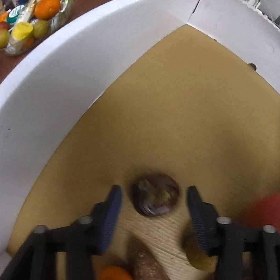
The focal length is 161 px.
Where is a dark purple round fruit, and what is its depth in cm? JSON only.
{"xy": [155, 197], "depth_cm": 13.0}
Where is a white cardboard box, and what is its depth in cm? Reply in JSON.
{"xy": [33, 101], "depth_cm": 7.6}
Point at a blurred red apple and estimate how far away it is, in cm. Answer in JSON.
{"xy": [275, 215], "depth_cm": 10.5}
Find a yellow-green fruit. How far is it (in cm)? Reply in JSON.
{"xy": [197, 257], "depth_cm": 11.4}
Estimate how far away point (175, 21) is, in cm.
18.6
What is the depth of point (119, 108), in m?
0.163
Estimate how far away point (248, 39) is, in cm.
18.8
